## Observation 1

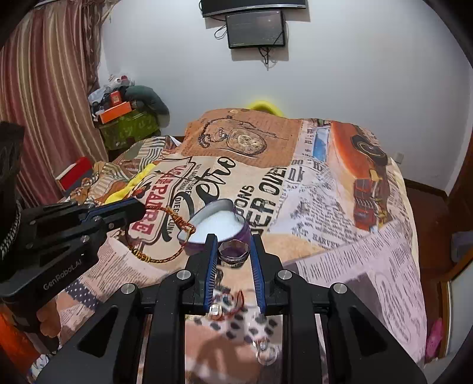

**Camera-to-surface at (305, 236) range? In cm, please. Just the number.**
23.6

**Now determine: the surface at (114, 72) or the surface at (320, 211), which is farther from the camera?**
surface at (114, 72)

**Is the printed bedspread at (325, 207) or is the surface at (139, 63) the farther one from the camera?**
surface at (139, 63)

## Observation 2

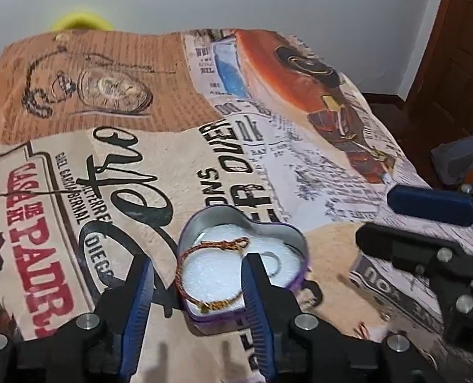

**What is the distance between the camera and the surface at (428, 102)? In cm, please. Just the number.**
178.0

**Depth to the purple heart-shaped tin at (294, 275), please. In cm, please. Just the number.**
21.2

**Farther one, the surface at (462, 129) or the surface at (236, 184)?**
surface at (462, 129)

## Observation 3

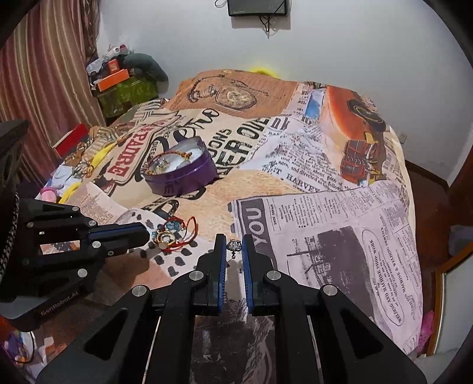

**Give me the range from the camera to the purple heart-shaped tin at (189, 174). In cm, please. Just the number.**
20.1

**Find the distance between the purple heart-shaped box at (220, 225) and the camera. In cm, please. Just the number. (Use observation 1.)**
26.2

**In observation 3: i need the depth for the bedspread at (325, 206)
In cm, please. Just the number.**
20.4

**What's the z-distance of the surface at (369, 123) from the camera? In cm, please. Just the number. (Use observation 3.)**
39.4

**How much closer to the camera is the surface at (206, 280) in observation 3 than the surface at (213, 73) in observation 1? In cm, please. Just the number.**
111.8

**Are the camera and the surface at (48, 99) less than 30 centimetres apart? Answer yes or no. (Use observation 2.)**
No

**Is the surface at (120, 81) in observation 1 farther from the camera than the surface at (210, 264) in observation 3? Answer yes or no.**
Yes

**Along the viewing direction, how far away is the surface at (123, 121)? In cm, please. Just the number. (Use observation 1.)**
124.9

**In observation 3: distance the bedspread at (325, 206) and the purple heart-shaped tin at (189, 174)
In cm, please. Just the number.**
16.8

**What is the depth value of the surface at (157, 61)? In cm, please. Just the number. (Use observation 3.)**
126.6

